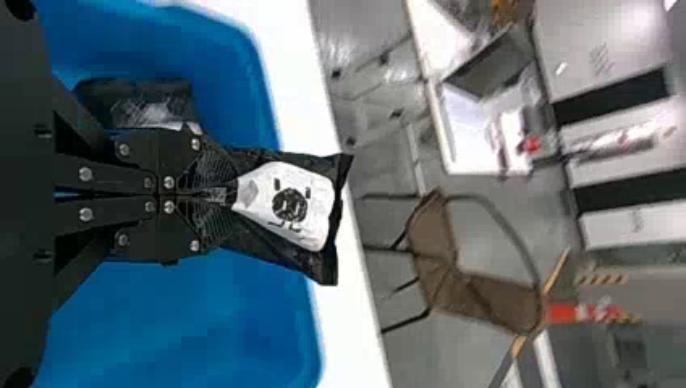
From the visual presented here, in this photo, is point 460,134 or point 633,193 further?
point 633,193

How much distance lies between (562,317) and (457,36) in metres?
3.835

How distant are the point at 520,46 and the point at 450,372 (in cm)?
202.6

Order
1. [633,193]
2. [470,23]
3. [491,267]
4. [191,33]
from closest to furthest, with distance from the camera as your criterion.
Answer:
1. [191,33]
2. [491,267]
3. [470,23]
4. [633,193]

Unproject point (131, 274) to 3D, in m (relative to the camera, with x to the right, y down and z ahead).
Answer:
(-0.171, 0.064, 0.276)

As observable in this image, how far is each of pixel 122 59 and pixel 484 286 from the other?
4.956 feet

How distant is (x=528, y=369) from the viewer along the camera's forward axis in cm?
336.6

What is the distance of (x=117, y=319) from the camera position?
0.862ft

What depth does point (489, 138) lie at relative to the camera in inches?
52.57

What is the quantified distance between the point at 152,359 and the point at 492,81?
1229 millimetres

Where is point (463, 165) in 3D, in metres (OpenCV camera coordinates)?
(0.348, -0.081, 1.057)

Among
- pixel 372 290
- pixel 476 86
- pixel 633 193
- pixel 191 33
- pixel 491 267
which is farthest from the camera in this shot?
pixel 633 193

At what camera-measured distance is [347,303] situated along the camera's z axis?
461 millimetres

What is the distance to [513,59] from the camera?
108.2cm

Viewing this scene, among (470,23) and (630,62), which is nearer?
(470,23)

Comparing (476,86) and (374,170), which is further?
(374,170)

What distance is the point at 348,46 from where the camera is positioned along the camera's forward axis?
210.8 centimetres

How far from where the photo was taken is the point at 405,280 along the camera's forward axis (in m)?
2.055

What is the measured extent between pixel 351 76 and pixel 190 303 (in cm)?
109.8

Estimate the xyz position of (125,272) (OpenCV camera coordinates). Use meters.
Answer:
(-0.174, 0.063, 0.272)

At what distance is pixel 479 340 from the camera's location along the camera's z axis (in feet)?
8.948

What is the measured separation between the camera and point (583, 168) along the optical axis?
24.048 ft

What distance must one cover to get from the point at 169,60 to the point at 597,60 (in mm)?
8422
